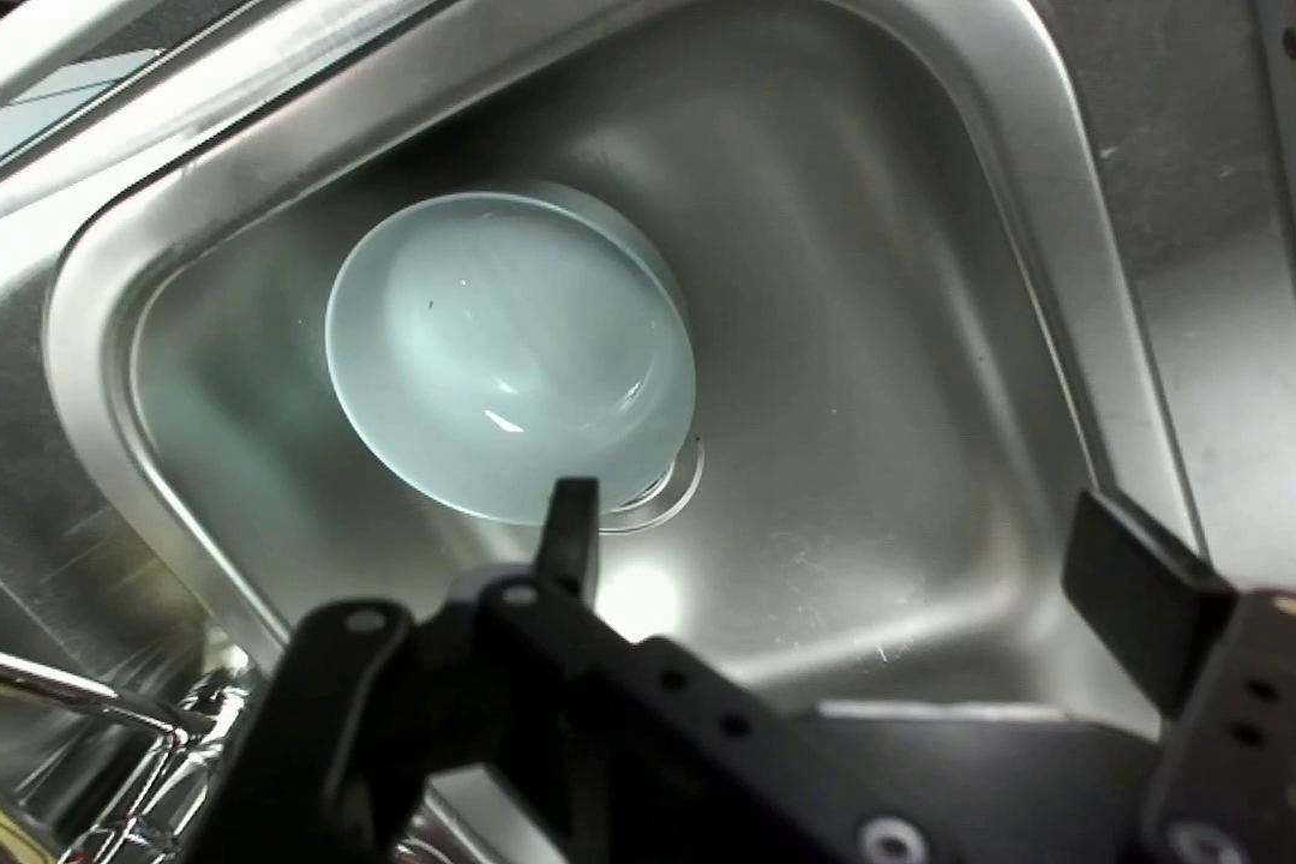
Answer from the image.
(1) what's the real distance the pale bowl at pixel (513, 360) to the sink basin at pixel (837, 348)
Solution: Approx. 0.173 m.
